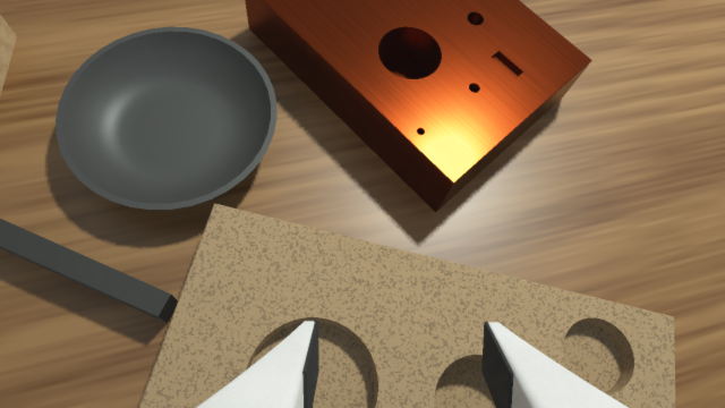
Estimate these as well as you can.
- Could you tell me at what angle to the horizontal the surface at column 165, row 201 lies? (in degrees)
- approximately 47°
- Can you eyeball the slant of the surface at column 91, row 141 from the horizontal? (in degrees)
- approximately 41°
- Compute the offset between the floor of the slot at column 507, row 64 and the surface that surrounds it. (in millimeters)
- approximately 4 millimeters
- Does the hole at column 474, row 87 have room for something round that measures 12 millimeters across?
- no
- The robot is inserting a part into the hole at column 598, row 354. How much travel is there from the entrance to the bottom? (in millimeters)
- approximately 11 millimeters
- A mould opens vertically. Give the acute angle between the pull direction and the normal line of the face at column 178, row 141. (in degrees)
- approximately 0°
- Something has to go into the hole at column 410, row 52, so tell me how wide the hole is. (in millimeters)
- approximately 33 millimeters
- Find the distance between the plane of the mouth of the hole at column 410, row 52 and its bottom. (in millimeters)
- approximately 25 millimeters
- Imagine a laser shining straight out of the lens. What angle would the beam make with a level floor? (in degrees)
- approximately 67°
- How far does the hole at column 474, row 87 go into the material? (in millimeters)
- approximately 5 millimeters
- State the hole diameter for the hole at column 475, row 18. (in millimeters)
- approximately 9 millimeters
